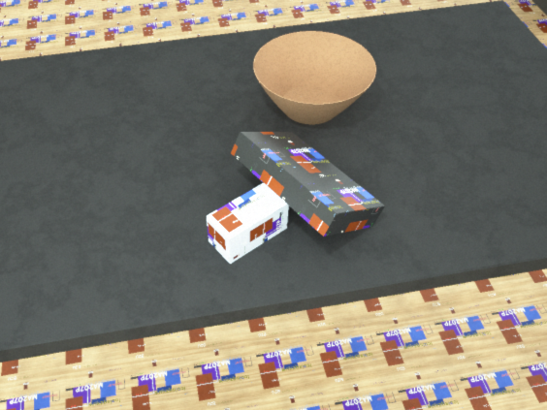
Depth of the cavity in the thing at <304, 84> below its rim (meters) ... 0.070
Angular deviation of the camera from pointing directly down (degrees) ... 42
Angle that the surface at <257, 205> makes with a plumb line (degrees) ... 90
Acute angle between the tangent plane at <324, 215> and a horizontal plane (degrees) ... 61
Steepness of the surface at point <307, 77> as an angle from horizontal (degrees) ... 56
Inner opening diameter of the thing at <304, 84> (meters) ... 0.175
